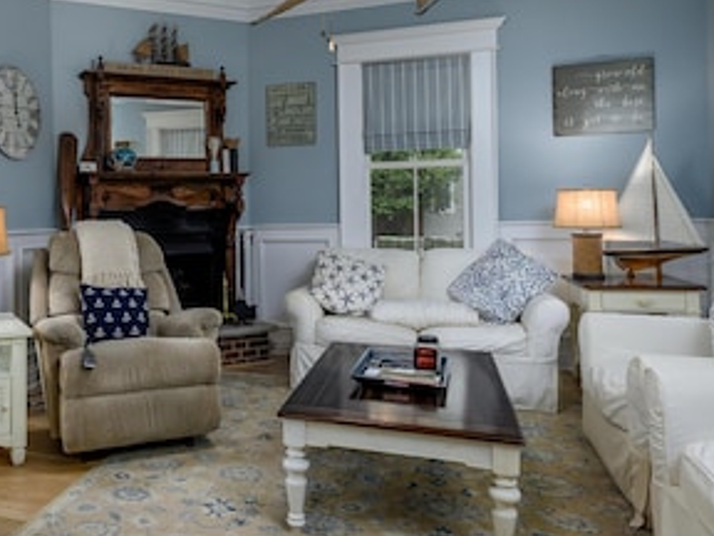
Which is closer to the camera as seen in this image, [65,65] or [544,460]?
[544,460]

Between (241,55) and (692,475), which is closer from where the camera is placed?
(692,475)

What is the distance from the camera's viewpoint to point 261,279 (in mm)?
5107

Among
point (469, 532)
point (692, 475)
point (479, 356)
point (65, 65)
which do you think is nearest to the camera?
point (692, 475)

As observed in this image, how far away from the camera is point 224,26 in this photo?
486cm

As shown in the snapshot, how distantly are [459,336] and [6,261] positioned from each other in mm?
2742

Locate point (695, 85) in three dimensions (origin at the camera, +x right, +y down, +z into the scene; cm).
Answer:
(202, -118, 470)

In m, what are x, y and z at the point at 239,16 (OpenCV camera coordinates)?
(-0.93, -1.98, 4.87)

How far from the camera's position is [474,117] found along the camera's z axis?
15.8ft

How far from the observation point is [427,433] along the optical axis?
223 centimetres

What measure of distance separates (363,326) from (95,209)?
6.28 feet

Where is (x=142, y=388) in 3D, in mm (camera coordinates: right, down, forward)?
(-981, 549, 2825)

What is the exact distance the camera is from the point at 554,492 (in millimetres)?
2915

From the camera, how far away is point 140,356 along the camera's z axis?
2807mm

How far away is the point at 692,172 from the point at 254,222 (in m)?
2.89

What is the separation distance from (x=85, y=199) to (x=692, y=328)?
133 inches

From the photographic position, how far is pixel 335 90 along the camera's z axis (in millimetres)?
4953

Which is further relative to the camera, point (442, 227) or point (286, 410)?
point (442, 227)

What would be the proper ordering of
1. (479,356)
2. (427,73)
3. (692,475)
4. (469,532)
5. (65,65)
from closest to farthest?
1. (692,475)
2. (469,532)
3. (479,356)
4. (65,65)
5. (427,73)

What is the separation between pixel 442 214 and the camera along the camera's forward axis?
5021 mm

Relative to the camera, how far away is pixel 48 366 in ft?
9.03

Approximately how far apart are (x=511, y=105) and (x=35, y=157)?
3287 millimetres

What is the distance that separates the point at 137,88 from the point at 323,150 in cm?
151
